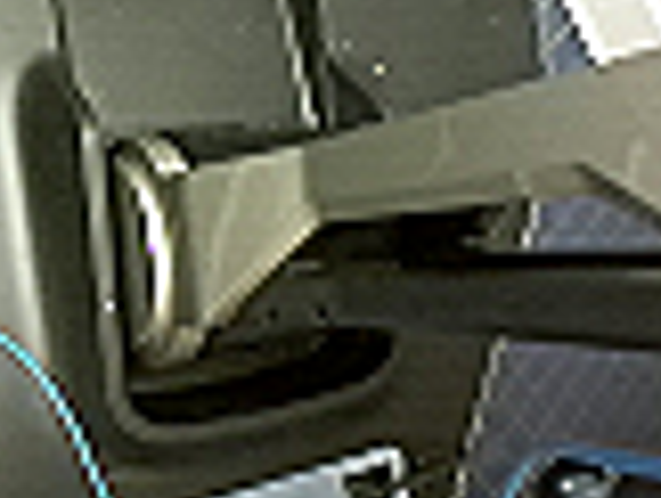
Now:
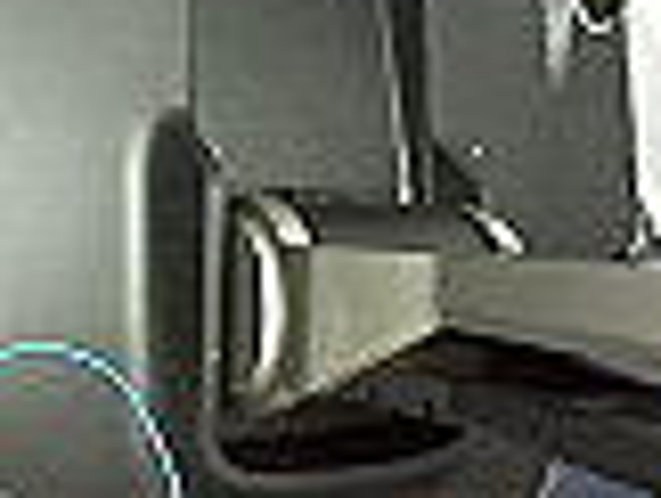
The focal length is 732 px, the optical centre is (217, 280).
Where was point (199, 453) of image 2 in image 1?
[109, 413]
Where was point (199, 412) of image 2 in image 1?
[104, 370]
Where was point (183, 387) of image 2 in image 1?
[84, 347]
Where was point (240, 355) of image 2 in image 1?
[138, 303]
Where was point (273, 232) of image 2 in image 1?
[151, 169]
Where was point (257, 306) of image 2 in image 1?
[145, 248]
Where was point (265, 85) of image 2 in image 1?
[144, 20]
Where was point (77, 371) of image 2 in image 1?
out of view
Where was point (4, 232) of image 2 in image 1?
out of view
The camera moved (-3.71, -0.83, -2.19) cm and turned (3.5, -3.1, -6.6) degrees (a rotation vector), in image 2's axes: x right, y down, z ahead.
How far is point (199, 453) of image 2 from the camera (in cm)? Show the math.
In image 1: (109, 413)
Lens distortion: small
Without the rotation = (109, 413) rotated by (-3.5, 3.1, 6.6) degrees = (131, 447)
Shift in x = 131 - 199 = -68 px
Pixels from centre = 131 - 217 = -86 px
Depth = (focal length * move right - pixels from centre * move ahead) / shift = (732 * (-3.71) - (-86) * (-2.19)) / (-68) = (-2715.72 - 188.34) / (-68) = -2904.06 / (-68) = 42.7 cm
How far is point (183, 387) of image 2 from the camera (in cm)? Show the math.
In image 1: (84, 347)
Lens distortion: small
Without the rotation = (84, 347) rotated by (-3.5, 3.1, 6.6) degrees = (114, 378)
Shift in x = 114 - 183 = -69 px
Pixels from centre = 114 - 217 = -103 px
Depth = (focal length * move right - pixels from centre * move ahead) / shift = (732 * (-3.71) - (-103) * (-2.19)) / (-69) = (-2715.72 - 225.57) / (-69) = -2941.29 / (-69) = 42.6 cm
